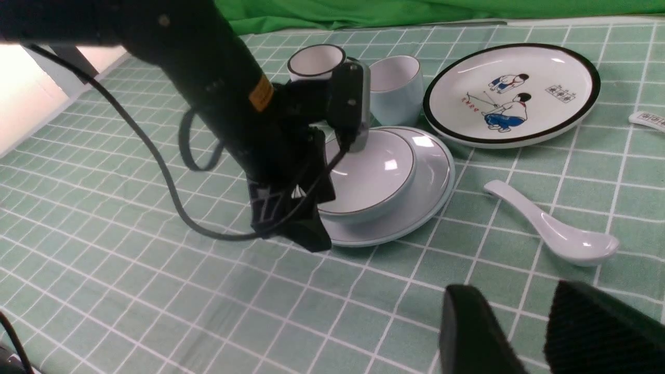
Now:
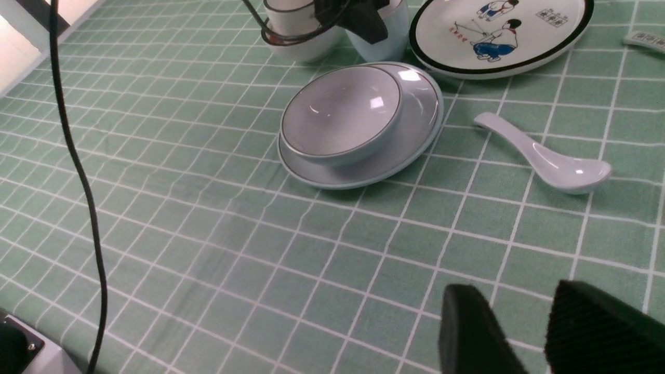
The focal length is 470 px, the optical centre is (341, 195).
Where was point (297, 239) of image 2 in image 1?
[307, 293]
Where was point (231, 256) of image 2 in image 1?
[240, 308]
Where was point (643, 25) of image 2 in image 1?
[648, 106]
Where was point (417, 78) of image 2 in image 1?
[430, 144]
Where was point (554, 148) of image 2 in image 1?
[562, 219]
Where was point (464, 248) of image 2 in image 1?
hidden
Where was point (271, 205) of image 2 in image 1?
[283, 258]
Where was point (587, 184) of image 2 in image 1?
[595, 257]
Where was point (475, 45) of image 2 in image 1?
[486, 116]
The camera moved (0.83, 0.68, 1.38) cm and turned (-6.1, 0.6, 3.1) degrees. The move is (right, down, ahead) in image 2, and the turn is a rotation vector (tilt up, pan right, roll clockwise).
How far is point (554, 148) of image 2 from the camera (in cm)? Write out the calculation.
Same point in image 1: (562, 219)
Lens distortion: small
Corrected for the turn = (562, 219) rotated by (6.1, -0.6, -3.1) degrees = (556, 157)
Shift in y = 157 - 148 = 9 px, too small to triangulate
Estimated depth ~ 42.2 cm
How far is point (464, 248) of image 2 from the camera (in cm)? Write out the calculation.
Same point in image 1: hidden, so can't triangulate
Estimated depth ~ 39.2 cm
